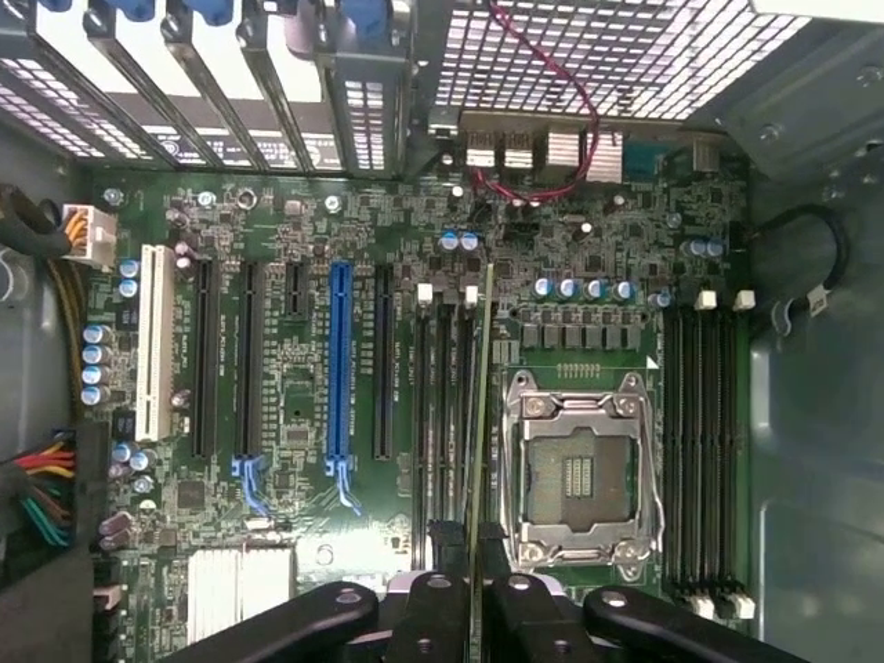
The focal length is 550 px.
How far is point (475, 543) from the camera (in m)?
0.126
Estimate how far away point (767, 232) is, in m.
0.264
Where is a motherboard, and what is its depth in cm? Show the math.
Position in the image: (286, 351)
Endpoints: (91, 417), (667, 404)
Apparent size = √((667 − 91)² + (417 − 404)²) = 576 px
Actual size ≈ 27.4 cm
Distance = focal length × actual size ÷ apparent size = 550 × 27.4 ÷ 576 = 26.2 cm
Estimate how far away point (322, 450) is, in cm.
25.5
